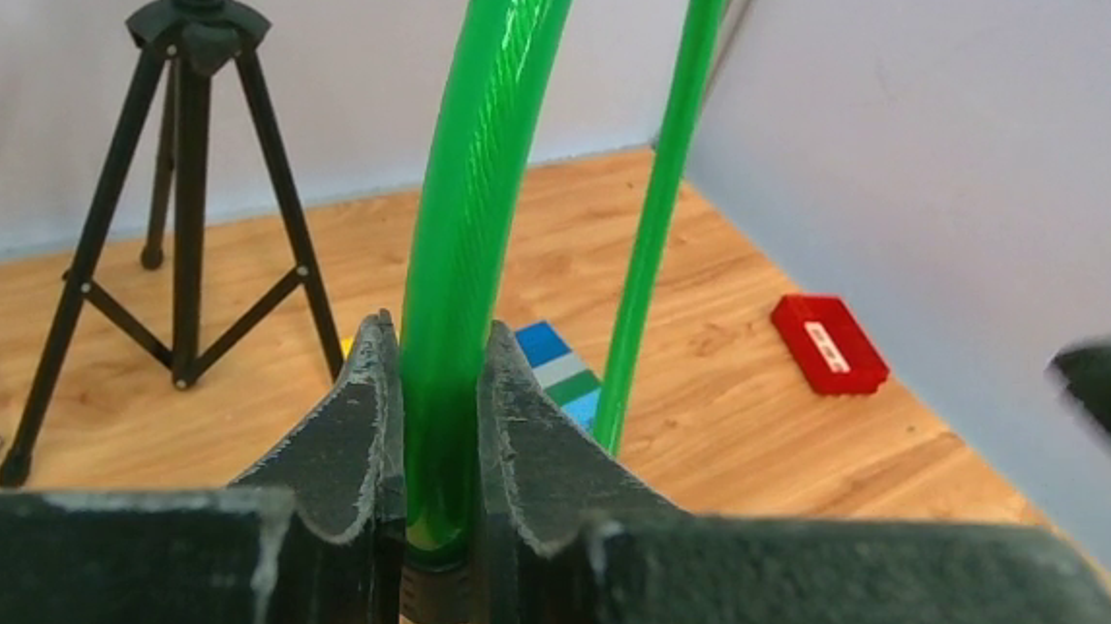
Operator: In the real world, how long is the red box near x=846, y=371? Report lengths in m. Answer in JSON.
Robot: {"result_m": 0.109}
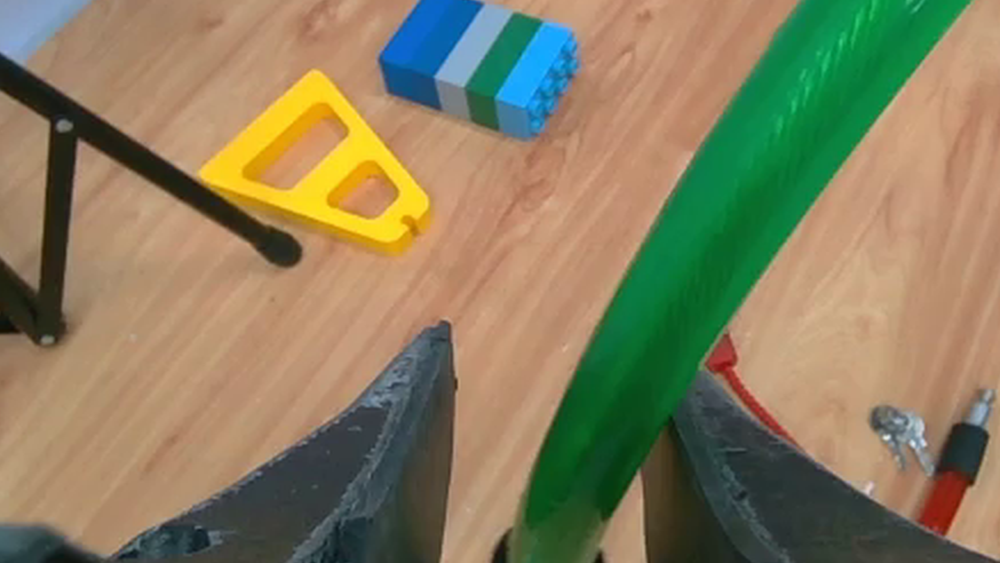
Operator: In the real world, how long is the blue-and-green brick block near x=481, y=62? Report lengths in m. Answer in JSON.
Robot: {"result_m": 0.104}
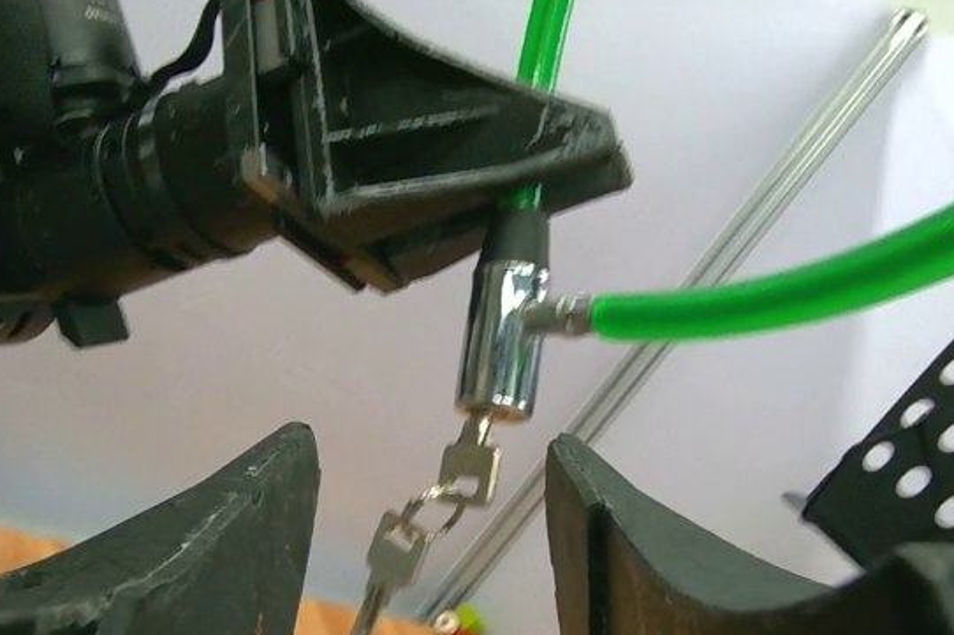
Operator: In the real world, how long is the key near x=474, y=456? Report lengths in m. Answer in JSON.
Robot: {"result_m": 0.023}
